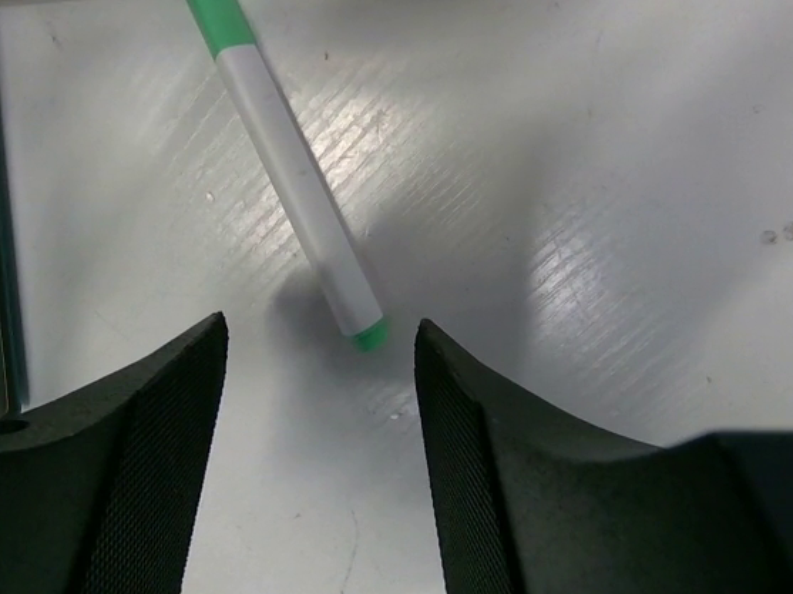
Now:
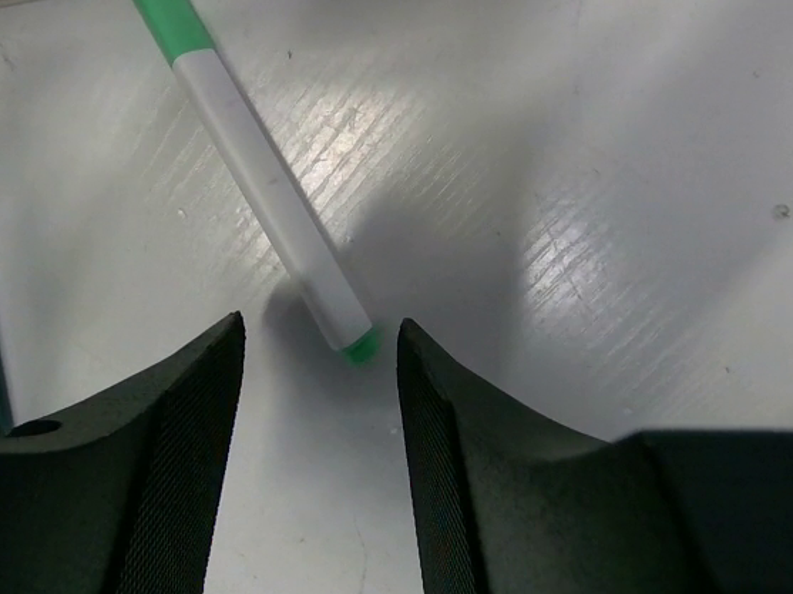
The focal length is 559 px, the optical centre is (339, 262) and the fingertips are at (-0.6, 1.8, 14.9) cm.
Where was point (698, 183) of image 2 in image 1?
[696, 204]
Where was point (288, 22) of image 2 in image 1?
[327, 25]
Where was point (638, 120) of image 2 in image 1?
[646, 143]
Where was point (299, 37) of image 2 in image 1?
[336, 41]
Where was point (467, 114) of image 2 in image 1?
[488, 125]
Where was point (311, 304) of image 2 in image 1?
[327, 291]
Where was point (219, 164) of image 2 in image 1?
[251, 153]
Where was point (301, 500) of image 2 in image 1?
[300, 479]
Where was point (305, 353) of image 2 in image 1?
[315, 338]
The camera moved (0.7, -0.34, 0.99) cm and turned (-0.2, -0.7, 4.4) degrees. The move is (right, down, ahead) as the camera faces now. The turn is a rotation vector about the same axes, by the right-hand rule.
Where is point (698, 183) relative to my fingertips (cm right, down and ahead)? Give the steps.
Same point in image 1: (696, 204)
Lens distortion: small
Without the rotation = (696, 204) rotated by (0.2, 0.7, -4.4) degrees = (700, 174)
Disparity in y = 174 − 183 = -9 px, too small to triangulate
Estimated depth ≈ 13.1 cm
Right of the camera = (x − centre x) × depth ÷ focal length = (698 − 339) × 13.1 ÷ 559 = 8.4 cm
Down from the camera = (y − centre y) × depth ÷ focal length = (183 − 262) × 13.1 ÷ 559 = -1.9 cm
Offset = (right, down, depth) − fingertips = (8.4, -1.9, 13.1) − (-0.6, 1.8, 14.9) = (9.0, -3.7, -1.8) cm
Is that point where the fingertips would close? no
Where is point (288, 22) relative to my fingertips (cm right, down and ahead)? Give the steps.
Same point in image 1: (327, 25)
Lens distortion: small
Without the rotation = (327, 25) rotated by (0.2, 0.7, -4.4) degrees = (316, 24)
Disparity in x = 316 − 288 = 28 px
Pixels from centre = 316 − 339 = -23 px
Depth = (focal length × move right − pixels from centre × move ahead) ÷ disparity = (559 × 0.7 − (-23) × 0.99) ÷ 28 = (391.3 − (-22.77)) ÷ 28 = 414.07 ÷ 28 = 14.8 cm
Right of the camera = (x − centre x) × depth ÷ focal length = (288 − 339) × 14.8 ÷ 559 = -1.4 cm
Down from the camera = (y − centre y) × depth ÷ focal length = (22 − 262) × 14.8 ÷ 559 = -6.4 cm
Offset = (right, down, depth) − fingertips = (-1.4, -6.4, 14.8) − (-0.6, 1.8, 14.9) = (-0.8, -8.2, -0.1) cm
Is that point where the fingertips would close? no
